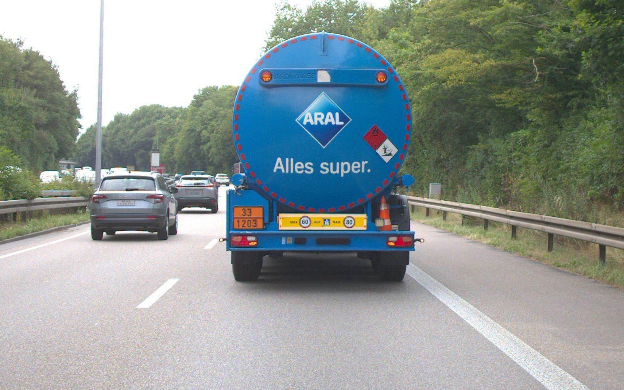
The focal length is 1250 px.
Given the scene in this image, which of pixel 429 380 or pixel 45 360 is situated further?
pixel 45 360

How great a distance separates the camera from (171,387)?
29.4 feet

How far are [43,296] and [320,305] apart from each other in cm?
354

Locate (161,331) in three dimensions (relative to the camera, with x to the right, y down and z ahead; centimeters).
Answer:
(-146, 132, 1214)

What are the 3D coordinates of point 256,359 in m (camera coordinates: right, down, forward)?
(-0.46, 1.35, 10.35)

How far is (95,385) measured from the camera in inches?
357

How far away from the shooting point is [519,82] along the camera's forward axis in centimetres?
5016

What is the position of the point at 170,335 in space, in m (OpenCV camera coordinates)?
(-1.33, 1.32, 11.81)

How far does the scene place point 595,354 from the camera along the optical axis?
10.9 metres

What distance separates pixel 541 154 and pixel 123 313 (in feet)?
105

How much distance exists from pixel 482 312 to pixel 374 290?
272 cm

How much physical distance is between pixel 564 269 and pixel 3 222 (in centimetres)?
1590

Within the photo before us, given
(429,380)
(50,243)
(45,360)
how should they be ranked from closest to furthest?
(429,380) → (45,360) → (50,243)

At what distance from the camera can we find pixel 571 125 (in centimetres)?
4193

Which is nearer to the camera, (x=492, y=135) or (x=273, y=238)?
(x=273, y=238)

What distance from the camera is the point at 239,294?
16.0 meters

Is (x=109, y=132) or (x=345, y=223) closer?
(x=345, y=223)

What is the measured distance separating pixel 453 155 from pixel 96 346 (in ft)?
155

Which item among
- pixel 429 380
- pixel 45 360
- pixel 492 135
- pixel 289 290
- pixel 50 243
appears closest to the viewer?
pixel 429 380

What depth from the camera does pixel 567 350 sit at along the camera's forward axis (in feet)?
36.5

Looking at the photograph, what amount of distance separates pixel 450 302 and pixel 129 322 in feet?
13.8

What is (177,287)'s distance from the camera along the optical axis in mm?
16922

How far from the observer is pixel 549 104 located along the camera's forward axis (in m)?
41.6
